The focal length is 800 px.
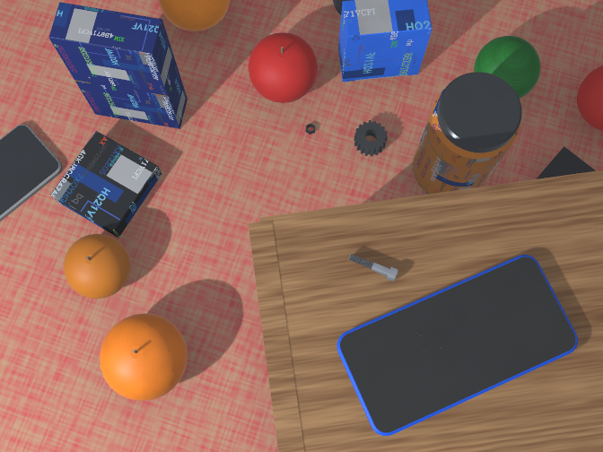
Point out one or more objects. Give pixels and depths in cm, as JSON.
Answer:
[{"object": "phone", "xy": [456, 344], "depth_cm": 54.7}, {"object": "box", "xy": [382, 38], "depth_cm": 76.9}, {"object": "bolt", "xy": [376, 267], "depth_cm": 56.3}, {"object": "ball", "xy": [511, 63], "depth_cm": 78.8}]

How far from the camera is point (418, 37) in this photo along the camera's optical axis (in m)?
0.775

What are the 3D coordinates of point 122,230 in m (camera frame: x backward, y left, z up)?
(-0.804, 0.181, -0.005)

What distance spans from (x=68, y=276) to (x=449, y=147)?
0.370 metres

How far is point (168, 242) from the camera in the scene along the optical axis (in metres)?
0.804

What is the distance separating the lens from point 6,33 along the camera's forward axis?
2.848 feet

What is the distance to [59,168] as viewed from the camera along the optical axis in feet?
2.684

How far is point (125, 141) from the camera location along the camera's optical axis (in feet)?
2.737

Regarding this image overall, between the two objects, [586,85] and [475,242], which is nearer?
[475,242]

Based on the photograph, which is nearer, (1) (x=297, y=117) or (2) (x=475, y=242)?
(2) (x=475, y=242)

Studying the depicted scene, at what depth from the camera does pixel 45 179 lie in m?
0.814

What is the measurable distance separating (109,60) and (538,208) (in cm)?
39.0

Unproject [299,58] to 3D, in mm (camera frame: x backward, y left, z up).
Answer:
(-791, 2, 167)

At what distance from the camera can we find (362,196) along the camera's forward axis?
81.8 centimetres

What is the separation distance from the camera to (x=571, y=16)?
875 millimetres

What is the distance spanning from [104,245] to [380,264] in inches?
11.82

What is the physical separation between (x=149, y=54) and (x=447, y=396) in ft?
1.235
